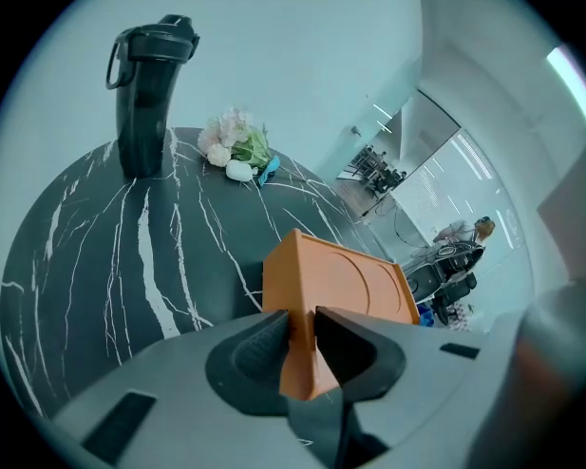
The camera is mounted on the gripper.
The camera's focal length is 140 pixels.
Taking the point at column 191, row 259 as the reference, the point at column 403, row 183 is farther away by 1.7 m.
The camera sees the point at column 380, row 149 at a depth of 3.3 m.
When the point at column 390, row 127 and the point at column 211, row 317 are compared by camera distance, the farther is the point at column 390, row 127.
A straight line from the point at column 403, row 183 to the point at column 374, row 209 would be 0.7 m long.
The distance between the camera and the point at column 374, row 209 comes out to 2.0 m.
